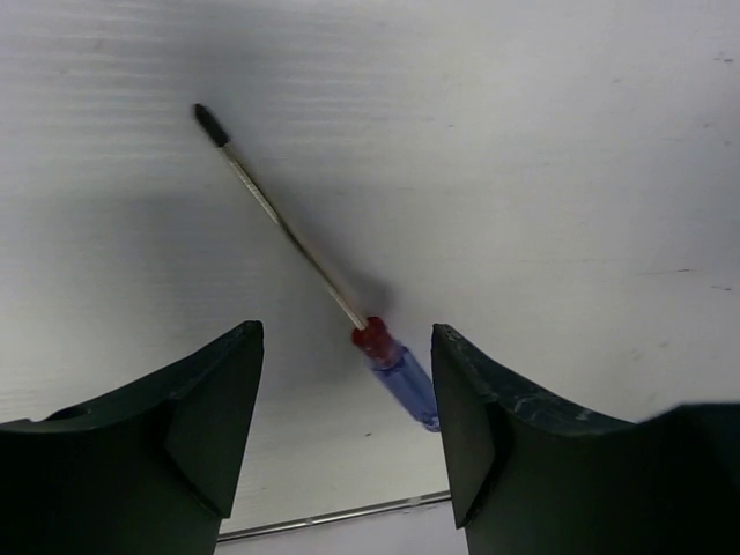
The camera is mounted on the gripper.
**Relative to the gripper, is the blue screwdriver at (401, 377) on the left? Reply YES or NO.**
NO.

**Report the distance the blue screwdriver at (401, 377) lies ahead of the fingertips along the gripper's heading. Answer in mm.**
9 mm.

